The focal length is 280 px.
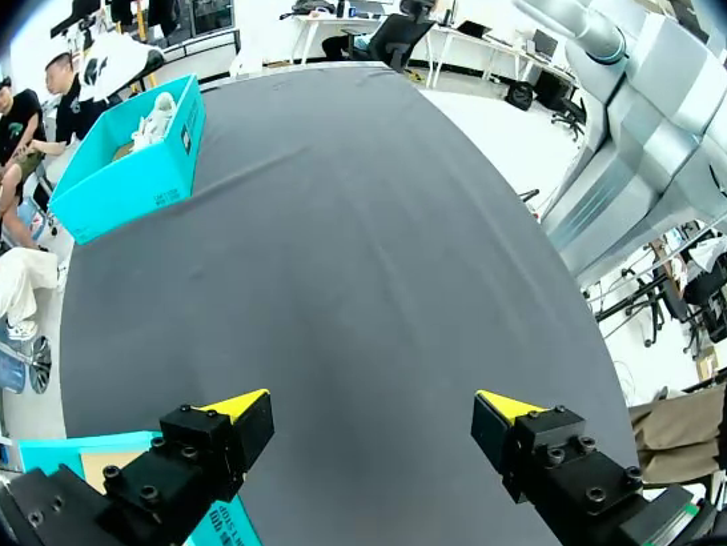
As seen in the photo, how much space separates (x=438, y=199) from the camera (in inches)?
19.54

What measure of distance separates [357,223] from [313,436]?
12.45 inches

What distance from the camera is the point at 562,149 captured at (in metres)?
2.441

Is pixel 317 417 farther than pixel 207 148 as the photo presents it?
No

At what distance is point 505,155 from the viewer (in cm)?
202.3

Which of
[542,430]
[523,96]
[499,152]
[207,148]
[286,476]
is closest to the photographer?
[542,430]

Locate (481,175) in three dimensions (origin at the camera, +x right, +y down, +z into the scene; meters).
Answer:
(0.258, -0.220, 0.559)

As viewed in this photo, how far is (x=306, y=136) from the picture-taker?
1.824 feet

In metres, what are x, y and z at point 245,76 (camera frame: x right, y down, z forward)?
(-0.418, -0.695, 0.747)

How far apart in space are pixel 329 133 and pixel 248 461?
620 mm

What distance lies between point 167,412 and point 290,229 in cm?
32.4

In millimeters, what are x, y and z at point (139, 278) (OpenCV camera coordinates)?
(-365, 3, 350)

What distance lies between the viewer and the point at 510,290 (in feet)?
1.358

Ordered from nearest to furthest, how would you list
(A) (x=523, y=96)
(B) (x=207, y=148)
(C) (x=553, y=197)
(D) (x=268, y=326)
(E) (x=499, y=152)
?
(D) (x=268, y=326) < (B) (x=207, y=148) < (C) (x=553, y=197) < (E) (x=499, y=152) < (A) (x=523, y=96)

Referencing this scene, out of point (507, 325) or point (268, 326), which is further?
point (507, 325)

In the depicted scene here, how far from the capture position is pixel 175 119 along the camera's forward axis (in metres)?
0.361

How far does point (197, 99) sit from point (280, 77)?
13.56 inches

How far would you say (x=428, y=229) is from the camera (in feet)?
1.492

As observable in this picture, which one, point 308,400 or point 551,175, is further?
point 551,175

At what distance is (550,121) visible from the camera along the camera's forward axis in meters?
2.881

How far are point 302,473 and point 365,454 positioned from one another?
0.078m

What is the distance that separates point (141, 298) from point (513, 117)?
11.644ft

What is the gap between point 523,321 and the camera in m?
0.388
